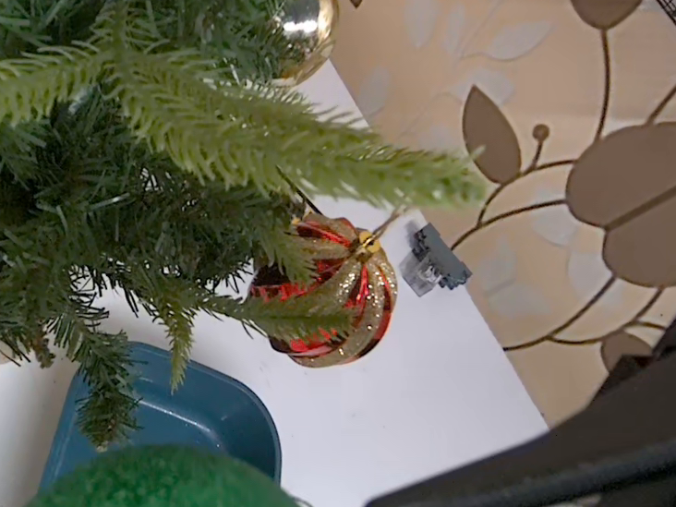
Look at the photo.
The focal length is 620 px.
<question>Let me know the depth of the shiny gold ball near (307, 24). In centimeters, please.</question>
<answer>30.1 centimeters</answer>
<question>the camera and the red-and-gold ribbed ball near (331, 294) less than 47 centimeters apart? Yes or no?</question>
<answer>Yes</answer>
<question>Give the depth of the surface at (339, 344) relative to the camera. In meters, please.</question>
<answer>0.319 meters</answer>
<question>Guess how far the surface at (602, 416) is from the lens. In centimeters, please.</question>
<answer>13.7 centimeters</answer>
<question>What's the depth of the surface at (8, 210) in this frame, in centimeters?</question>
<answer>23.3 centimeters</answer>
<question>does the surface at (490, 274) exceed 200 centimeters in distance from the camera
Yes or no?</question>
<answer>No</answer>
